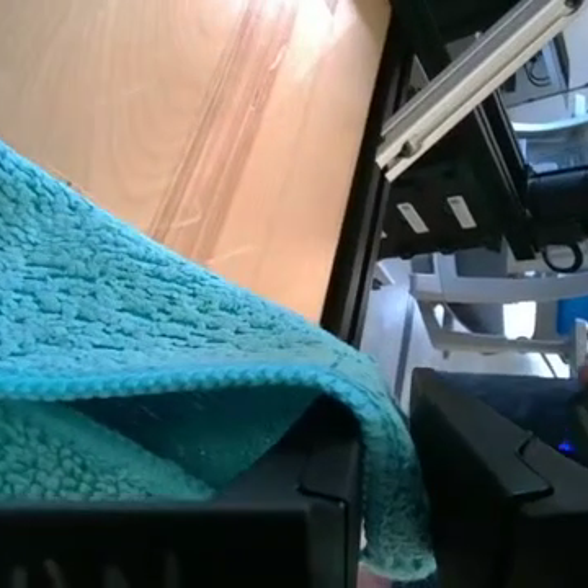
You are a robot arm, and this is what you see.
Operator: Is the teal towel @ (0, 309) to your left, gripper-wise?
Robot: yes
